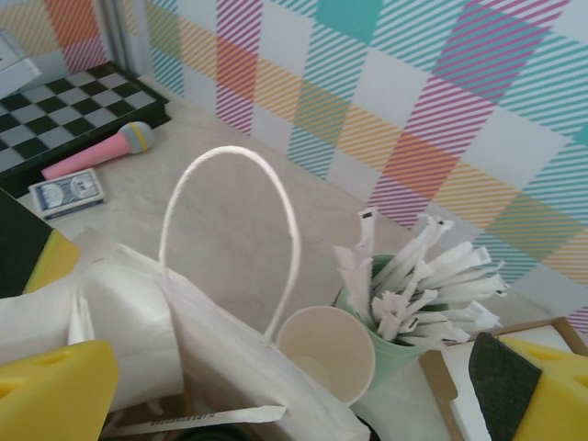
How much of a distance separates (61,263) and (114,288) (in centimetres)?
5.9

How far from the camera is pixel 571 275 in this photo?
0.505 metres

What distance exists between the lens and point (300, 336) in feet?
1.097

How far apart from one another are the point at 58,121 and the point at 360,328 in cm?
58.9

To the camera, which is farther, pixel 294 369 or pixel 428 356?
pixel 428 356

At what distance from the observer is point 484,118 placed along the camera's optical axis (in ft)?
1.462

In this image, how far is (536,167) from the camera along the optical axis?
1.463ft

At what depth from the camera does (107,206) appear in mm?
559

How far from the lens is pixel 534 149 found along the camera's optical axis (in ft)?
1.424

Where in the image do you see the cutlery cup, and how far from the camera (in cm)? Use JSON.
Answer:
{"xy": [404, 312], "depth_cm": 29.6}

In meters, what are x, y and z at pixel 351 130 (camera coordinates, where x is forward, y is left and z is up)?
(0.568, -0.097, 0.144)

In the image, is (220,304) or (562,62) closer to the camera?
(562,62)

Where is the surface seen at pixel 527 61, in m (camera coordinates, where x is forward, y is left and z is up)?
(0.385, -0.257, 0.173)

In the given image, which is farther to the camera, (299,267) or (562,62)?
(299,267)

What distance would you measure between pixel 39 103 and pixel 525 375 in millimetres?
765

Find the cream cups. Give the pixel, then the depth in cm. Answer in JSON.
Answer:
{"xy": [326, 354], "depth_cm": 34.0}

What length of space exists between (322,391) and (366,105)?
1.414 feet

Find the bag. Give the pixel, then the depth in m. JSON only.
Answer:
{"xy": [211, 349], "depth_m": 0.274}

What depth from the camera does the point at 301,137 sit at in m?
0.635

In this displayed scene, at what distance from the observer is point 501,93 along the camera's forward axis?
41.8 cm
